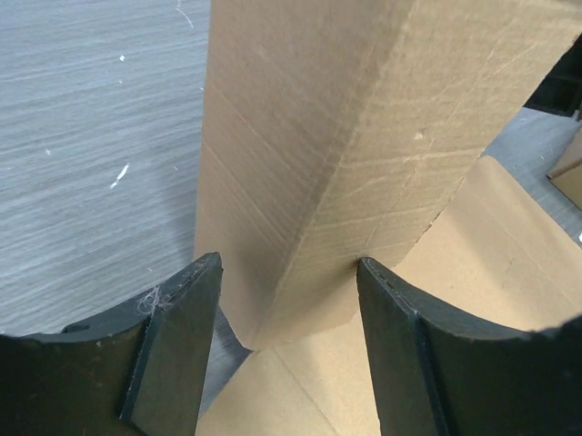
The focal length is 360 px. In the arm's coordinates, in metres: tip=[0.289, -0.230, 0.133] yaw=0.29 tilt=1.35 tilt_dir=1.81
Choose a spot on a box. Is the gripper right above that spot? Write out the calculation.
Box: pixel (494, 256)
Spot straight below the gripper: (286, 260)
Offset right in the picture ≈ 0.225 m
Offset up in the picture ≈ 0.064 m
Picture right, in the arm's axes = (cos(yaw), sin(yaw)) = (cos(0.29), sin(0.29)) = (0.958, 0.286)
Picture up, in the arm's axes = (-sin(yaw), cos(yaw)) = (-0.286, 0.958)
Move = offset right · picture right + offset up · picture up = 0.225 · (0.958, 0.286) + 0.064 · (-0.286, 0.958) = (0.197, 0.126) m
New position = tip + move = (0.289, -0.230) + (0.197, 0.126) = (0.486, -0.104) m
Length of the move = √(0.197² + 0.126²) = 0.234 m
Lined up (within 0.02 m)? 0.234 ≥ 0.02, so no
